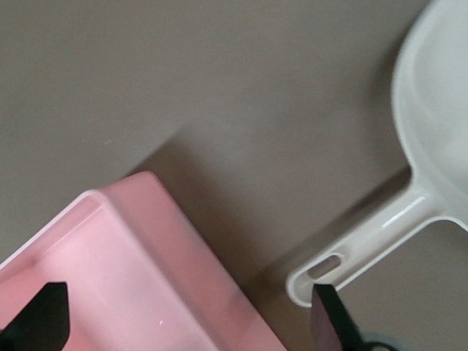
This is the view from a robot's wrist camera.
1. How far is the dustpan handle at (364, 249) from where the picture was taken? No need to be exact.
Somewhere near 38 centimetres.
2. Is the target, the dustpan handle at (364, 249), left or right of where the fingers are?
From what I can see, right.
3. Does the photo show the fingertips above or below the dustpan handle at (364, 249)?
The fingertips appear below the dustpan handle at (364, 249) in the photo.
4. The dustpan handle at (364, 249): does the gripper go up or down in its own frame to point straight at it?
It's down.
